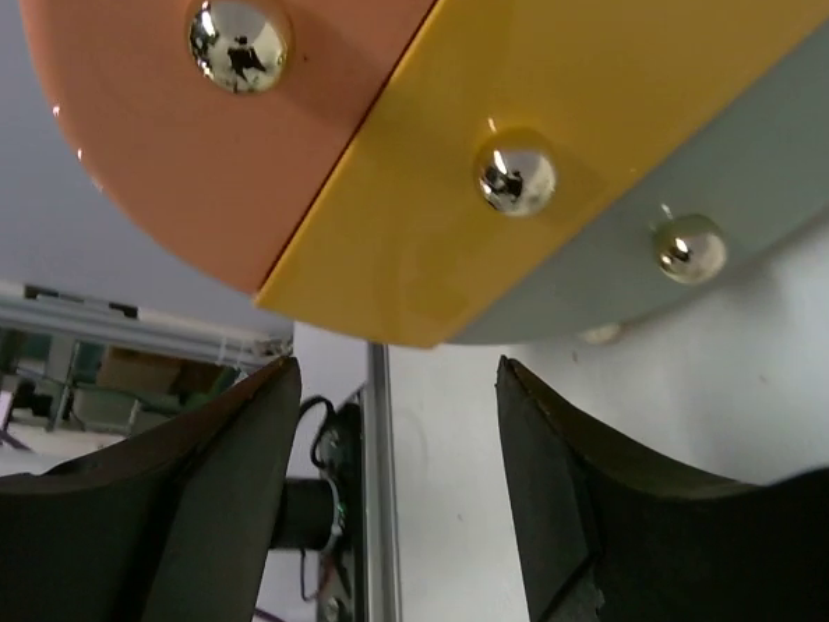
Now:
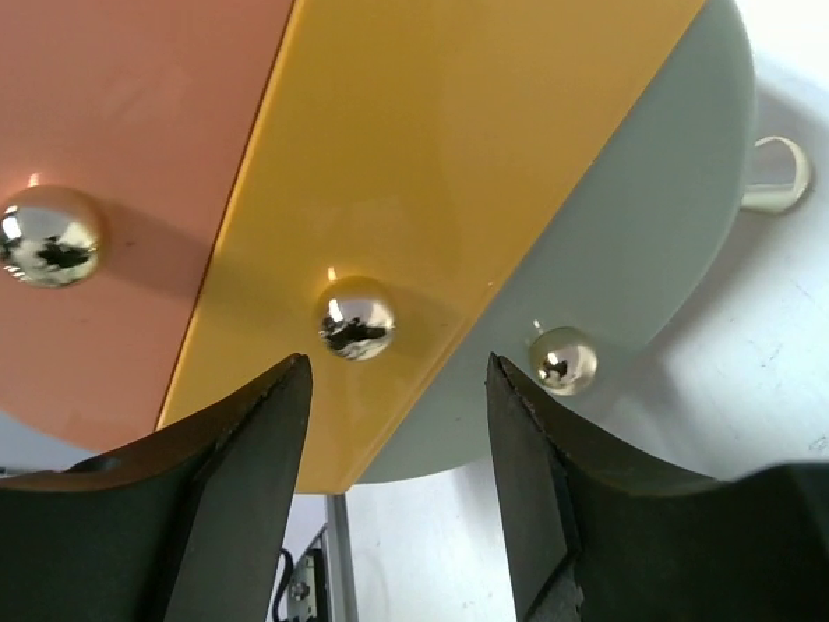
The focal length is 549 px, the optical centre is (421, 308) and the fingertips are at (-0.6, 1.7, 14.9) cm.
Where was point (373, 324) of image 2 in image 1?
[537, 179]
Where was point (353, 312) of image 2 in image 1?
[516, 166]
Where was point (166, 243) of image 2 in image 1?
[343, 62]
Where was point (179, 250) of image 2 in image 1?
[353, 72]
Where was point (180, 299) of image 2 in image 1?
[339, 127]
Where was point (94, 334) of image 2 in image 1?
[247, 154]
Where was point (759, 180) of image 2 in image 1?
out of view
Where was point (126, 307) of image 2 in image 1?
[285, 128]
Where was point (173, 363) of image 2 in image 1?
[312, 197]
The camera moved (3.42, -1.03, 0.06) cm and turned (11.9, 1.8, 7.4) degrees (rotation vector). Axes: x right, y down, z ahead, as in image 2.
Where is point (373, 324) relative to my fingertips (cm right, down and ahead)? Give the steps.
In image 1: (537, 179)
Lens distortion: small
Corrected for the turn = (537, 179) rotated by (-11.9, -1.8, -7.4) degrees = (506, 283)
Parallax in x = 506 − 373 = 133 px
Pixels from centre = 506 − 421 = 85 px
Depth = (focal length × move right − pixels from centre × move ahead) / parallax = (549 × 3.42 − 85 × 0.06) / 133 = (1877.58 − 5.1) / 133 = 1872.48 / 133 = 14.1 cm
Right of the camera = (x − centre x) × depth / focal length = (373 − 421) × 14.1 / 549 = -1.2 cm
Down from the camera = (y − centre y) × depth / focal length = (324 − 308) × 14.1 / 549 = 0.4 cm
From the fingertips = (right, down, depth) − fingertips = (-1.2, 0.4, 14.1) − (-0.6, 1.7, 14.9) = (-0.6, -1.3, -0.8) cm
Between the fingers? maybe
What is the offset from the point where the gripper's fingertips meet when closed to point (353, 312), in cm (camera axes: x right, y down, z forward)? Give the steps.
In image 1: (516, 166)
Lens distortion: small
Corrected for the turn = (516, 166) rotated by (-11.9, -1.8, -7.4) degrees = (484, 274)
Parallax in x = 484 − 353 = 131 px
Pixels from centre = 484 − 421 = 63 px
Depth = (focal length × move right − pixels from centre × move ahead) / parallax = (549 × 3.42 − 63 × 0.06) / 131 = (1877.58 − 3.78) / 131 = 1873.8 / 131 = 14.3 cm
Right of the camera = (x − centre x) × depth / focal length = (353 − 421) × 14.3 / 549 = -1.8 cm
Down from the camera = (y − centre y) × depth / focal length = (312 − 308) × 14.3 / 549 = 0.1 cm
From the fingertips = (right, down, depth) − fingertips = (-1.8, 0.1, 14.3) − (-0.6, 1.7, 14.9) = (-1.2, -1.6, -0.6) cm
Between the fingers? maybe
